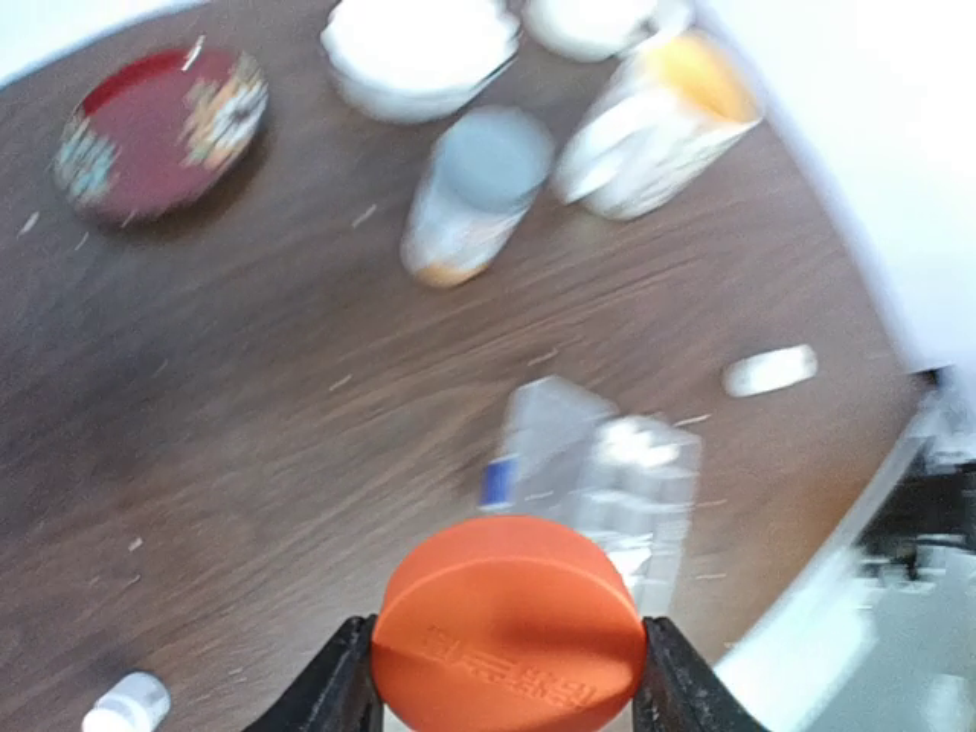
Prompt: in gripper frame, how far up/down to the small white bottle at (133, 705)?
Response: Down: 5.9 in

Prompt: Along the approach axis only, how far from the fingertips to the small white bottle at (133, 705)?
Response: 1.4 in

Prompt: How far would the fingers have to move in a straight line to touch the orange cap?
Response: 0.5 in

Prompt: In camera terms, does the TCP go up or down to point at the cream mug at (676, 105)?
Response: Up

